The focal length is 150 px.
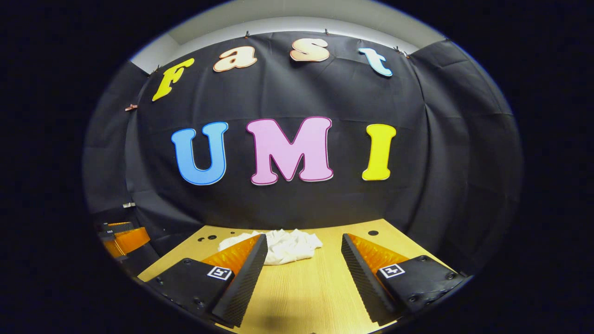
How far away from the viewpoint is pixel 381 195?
0.728 meters

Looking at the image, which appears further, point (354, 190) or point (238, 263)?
point (354, 190)

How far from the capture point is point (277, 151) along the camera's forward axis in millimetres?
628

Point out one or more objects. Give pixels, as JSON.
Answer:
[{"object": "wooden table", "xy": [297, 297]}]

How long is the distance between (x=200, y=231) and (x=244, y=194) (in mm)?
421

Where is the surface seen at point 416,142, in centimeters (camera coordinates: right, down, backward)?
(71.4, -19.7, -66.9)

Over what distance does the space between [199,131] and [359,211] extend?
3.075 feet

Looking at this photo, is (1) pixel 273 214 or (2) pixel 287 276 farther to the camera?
(1) pixel 273 214

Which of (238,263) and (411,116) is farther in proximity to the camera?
(411,116)

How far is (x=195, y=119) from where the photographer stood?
538 mm

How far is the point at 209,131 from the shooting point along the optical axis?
1.856 feet

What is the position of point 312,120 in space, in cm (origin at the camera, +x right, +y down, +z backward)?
(6.3, -25.1, -62.2)

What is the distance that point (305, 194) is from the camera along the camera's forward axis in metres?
0.696

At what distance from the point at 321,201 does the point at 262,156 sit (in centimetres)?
37.0

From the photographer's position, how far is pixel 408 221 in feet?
2.320

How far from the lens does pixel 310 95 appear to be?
0.604 metres

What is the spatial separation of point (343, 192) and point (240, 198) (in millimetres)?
510

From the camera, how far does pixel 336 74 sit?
0.585m
